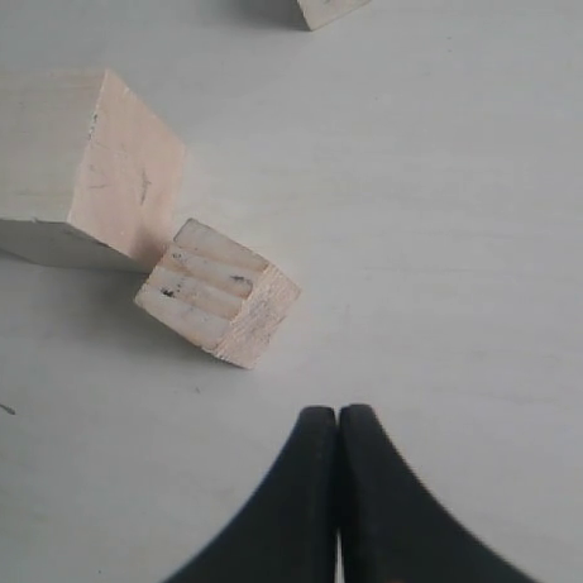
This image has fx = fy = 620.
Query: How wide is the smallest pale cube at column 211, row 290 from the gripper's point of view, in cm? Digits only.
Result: 6.6
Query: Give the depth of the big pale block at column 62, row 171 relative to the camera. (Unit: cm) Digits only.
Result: 28.6
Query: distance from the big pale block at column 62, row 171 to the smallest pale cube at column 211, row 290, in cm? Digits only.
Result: 8.7
